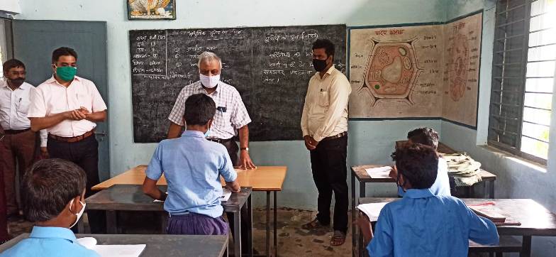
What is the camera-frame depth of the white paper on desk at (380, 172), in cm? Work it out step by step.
Edges: (365, 170), (391, 169)
Real size parallel to the image plane ≈ 19.0 cm
Size in pixels = √((391 − 365)² + (170 − 169)²) = 26 px
Focal length ≈ 430 px
Depth = focal length × real size ÷ size in pixels = 430 × 19.0 ÷ 26 = 314.2 cm
